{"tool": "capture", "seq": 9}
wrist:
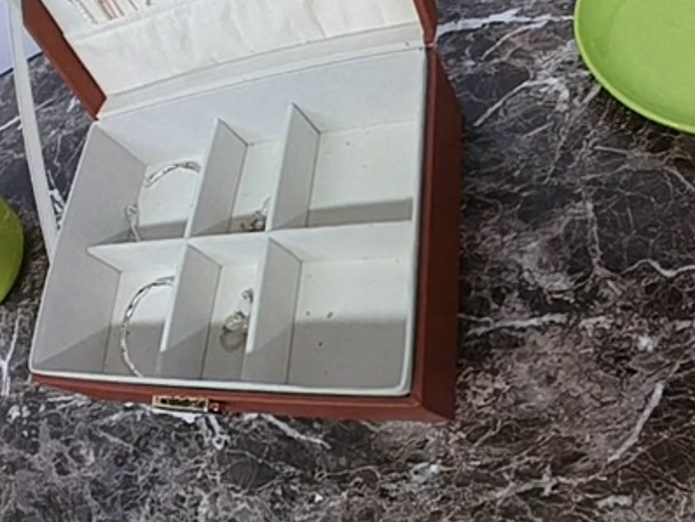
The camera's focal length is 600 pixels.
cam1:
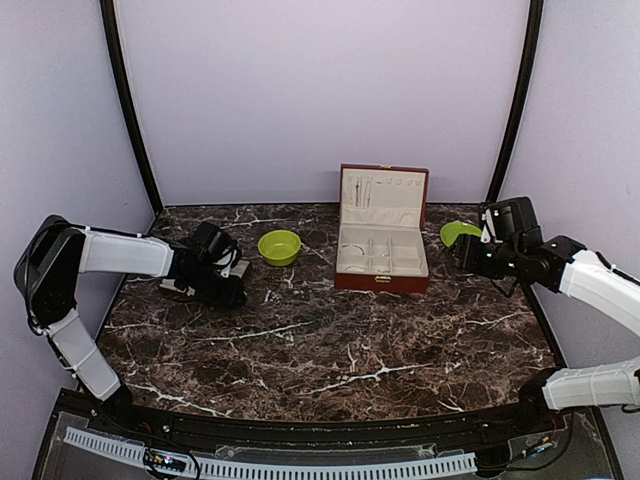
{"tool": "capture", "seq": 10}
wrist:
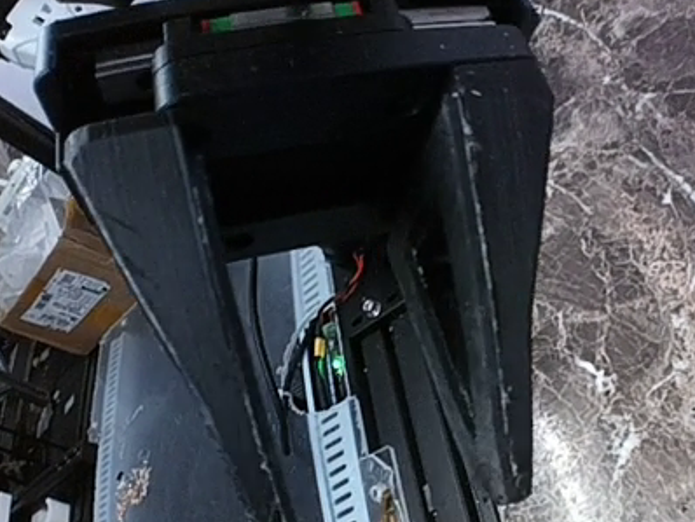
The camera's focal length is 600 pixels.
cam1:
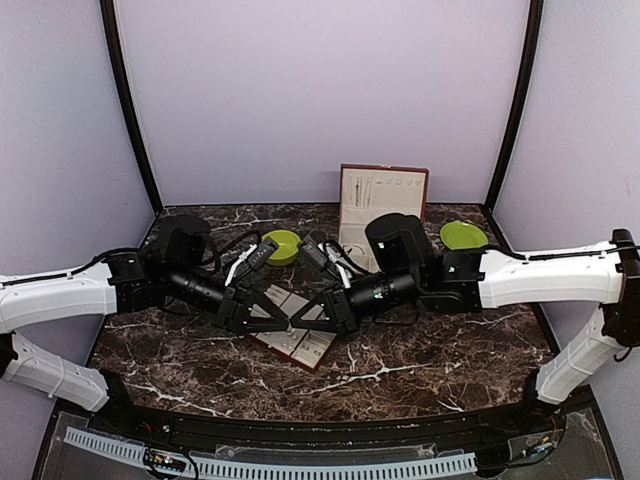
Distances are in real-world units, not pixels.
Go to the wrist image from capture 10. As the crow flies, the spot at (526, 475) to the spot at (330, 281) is 41.7 centimetres.
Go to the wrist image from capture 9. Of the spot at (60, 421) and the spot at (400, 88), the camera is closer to the spot at (400, 88).
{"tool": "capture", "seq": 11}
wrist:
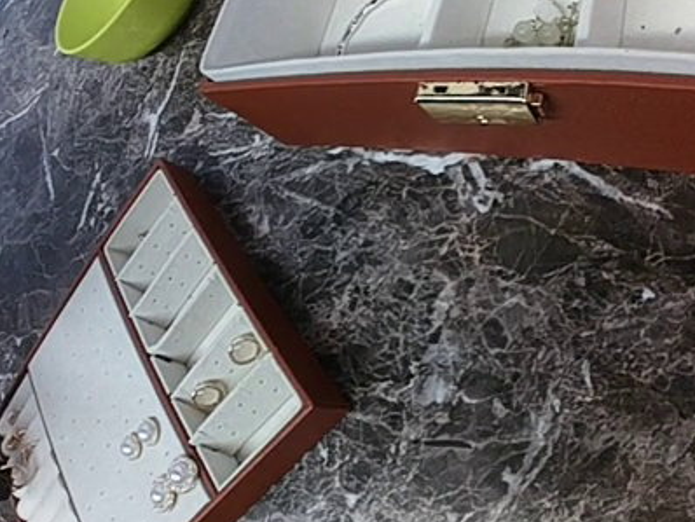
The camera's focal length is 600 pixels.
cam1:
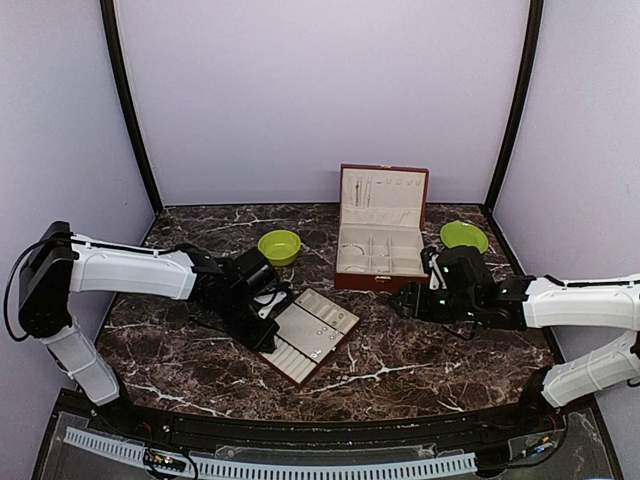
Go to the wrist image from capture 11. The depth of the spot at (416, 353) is 20.8 centimetres.
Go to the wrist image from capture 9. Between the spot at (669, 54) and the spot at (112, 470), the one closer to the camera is the spot at (669, 54).
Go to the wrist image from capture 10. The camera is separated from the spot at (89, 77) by 10.5 centimetres.
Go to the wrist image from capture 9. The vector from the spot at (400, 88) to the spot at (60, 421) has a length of 30.5 centimetres.
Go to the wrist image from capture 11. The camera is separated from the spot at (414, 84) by 16.8 centimetres.
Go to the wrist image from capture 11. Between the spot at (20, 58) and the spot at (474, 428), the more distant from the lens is the spot at (20, 58).
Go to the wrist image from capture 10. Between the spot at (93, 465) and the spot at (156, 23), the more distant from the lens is the spot at (93, 465).
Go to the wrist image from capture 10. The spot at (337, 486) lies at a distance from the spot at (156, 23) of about 36.0 centimetres.
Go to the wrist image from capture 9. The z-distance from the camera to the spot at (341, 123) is 34.0 centimetres.
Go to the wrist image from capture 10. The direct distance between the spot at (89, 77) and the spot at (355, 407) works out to 35.2 centimetres.
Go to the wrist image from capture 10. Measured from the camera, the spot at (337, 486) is 39.8 centimetres away.
